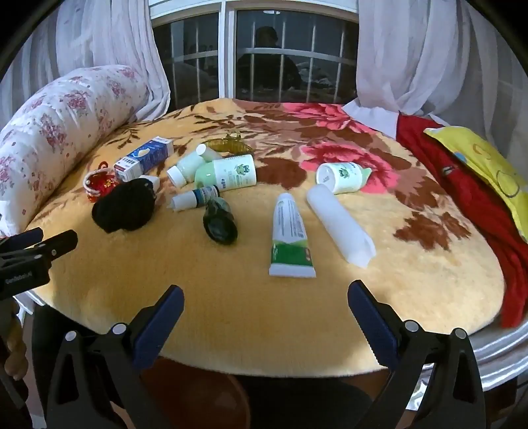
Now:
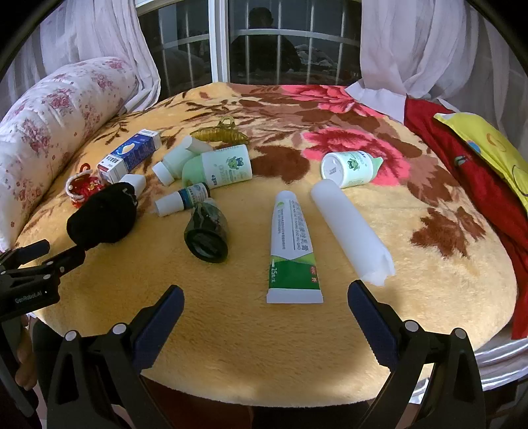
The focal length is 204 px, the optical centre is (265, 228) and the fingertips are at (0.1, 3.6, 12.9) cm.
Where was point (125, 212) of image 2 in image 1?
[147, 203]
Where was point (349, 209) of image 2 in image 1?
[340, 209]
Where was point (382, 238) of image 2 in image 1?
[367, 232]
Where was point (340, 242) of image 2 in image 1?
[330, 233]
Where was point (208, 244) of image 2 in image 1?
[223, 226]
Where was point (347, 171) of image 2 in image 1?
[338, 178]
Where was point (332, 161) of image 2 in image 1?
[326, 170]
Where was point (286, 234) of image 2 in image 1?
[285, 225]
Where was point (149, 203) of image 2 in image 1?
[164, 200]
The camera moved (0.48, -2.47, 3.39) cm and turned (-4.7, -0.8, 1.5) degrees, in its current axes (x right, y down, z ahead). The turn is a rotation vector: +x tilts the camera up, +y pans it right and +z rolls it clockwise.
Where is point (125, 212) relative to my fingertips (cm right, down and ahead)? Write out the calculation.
Same point in image 1: (147, 203)
Lens distortion: too large to triangulate
Depth ≈ 16.0 cm
Right of the camera ≈ -13.3 cm
Down from the camera ≈ -1.5 cm
Offset = (right, down, depth) − fingertips = (-13.3, -1.5, 16.0) − (0.1, 3.6, 12.9) = (-13.4, -5.1, 3.1) cm
Between the fingers? no
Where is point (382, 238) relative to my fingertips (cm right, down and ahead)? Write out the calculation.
Same point in image 1: (367, 232)
Lens distortion: large, but it has little effect on this depth
With the camera's turn undone = (367, 232) rotated by (4.7, 0.8, -1.5) degrees = (371, 212)
Parallax in y = 212 − 238 = -26 px
Pixels from centre = 212 − 228 = -16 px
Depth = (focal length × move down − pixels from centre × move ahead) ÷ parallax = (204 × (-2.47) − (-16) × 3.39) ÷ (-26) = (-503.88 − (-54.24)) ÷ (-26) = -449.64 ÷ (-26) = 17.3 cm
Right of the camera ≈ 11.2 cm
Down from the camera ≈ 1.0 cm
Offset = (right, down, depth) − fingertips = (11.2, 1.0, 17.3) − (0.1, 3.6, 12.9) = (11.1, -2.6, 4.4) cm
Between the fingers? no
